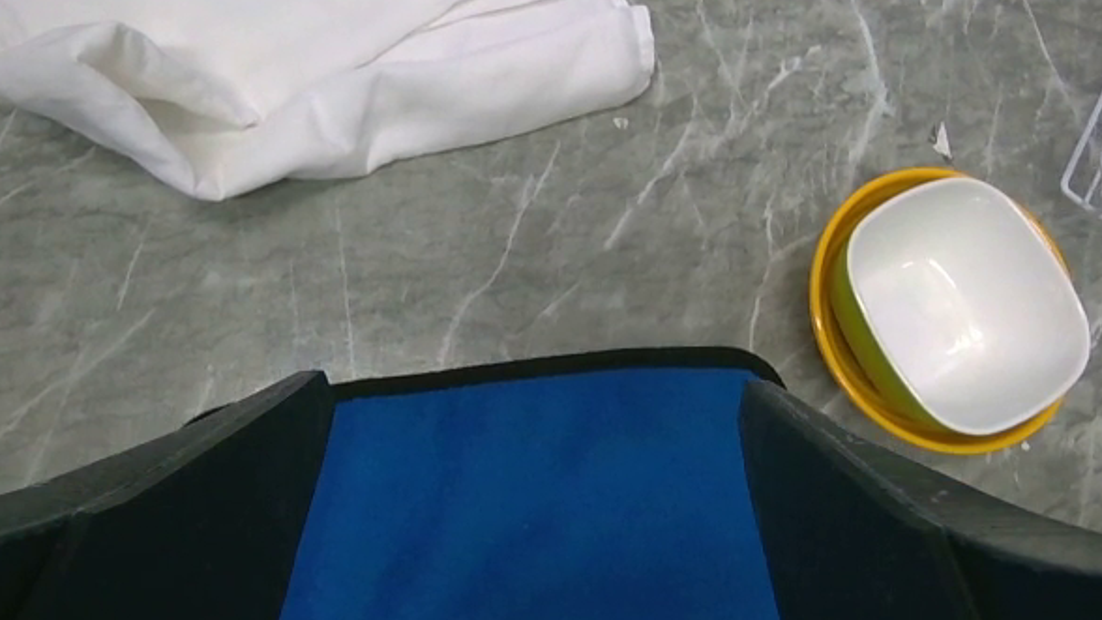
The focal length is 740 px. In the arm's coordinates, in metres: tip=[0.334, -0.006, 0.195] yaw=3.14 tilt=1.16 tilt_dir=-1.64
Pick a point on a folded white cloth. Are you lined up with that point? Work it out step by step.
Folded white cloth: at (323, 4)
Going straight down, the gripper lands at: (491, 454)
Error right in the picture ≈ -0.087 m
Error up in the picture ≈ 0.204 m
Picture right, in the arm's axes = (cos(yaw), sin(yaw)) = (cos(3.14), sin(3.14)) = (-1.000, 0.002)
Picture up, in the arm's axes = (-sin(yaw), cos(yaw)) = (-0.002, -1.000)
Move = error right · picture right + error up · picture up = -0.087 · (-1.000, 0.002) + 0.204 · (-0.002, -1.000) = (0.087, -0.204) m
Target = tip + move = (0.334, -0.006) + (0.087, -0.204) = (0.421, -0.210) m
Distance to move = √(0.087² + (-0.204)²) = 0.222 m
Lined up (within 0.02 m)? 0.222 ≥ 0.02, so no
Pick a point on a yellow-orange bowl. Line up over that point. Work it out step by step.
Yellow-orange bowl: at (840, 347)
Going straight down, the gripper lands at: (491, 454)
Error right in the picture ≈ 0.142 m
Error up in the picture ≈ 0.044 m
Picture right, in the arm's axes = (cos(yaw), sin(yaw)) = (cos(3.14), sin(3.14)) = (-1.000, 0.002)
Picture up, in the arm's axes = (-sin(yaw), cos(yaw)) = (-0.002, -1.000)
Move = error right · picture right + error up · picture up = 0.142 · (-1.000, 0.002) + 0.044 · (-0.002, -1.000) = (-0.142, -0.044) m
Target = tip + move = (0.334, -0.006) + (-0.142, -0.044) = (0.192, -0.050) m
Distance to move = √((-0.142)² + (-0.044)²) = 0.149 m
Lined up to begin with (within 0.02 m)? 0.149 ≥ 0.02, so no
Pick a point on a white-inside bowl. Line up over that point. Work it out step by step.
White-inside bowl: at (964, 308)
Going straight down, the gripper lands at: (491, 454)
Error right in the picture ≈ 0.218 m
Error up in the picture ≈ 0.070 m
Picture right, in the arm's axes = (cos(yaw), sin(yaw)) = (cos(3.14), sin(3.14)) = (-1.000, 0.002)
Picture up, in the arm's axes = (-sin(yaw), cos(yaw)) = (-0.002, -1.000)
Move = error right · picture right + error up · picture up = 0.218 · (-1.000, 0.002) + 0.070 · (-0.002, -1.000) = (-0.218, -0.070) m
Target = tip + move = (0.334, -0.006) + (-0.218, -0.070) = (0.116, -0.076) m
Distance to move = √((-0.218)² + (-0.070)²) = 0.229 m
Lined up to begin with (within 0.02 m)? 0.229 ≥ 0.02, so no
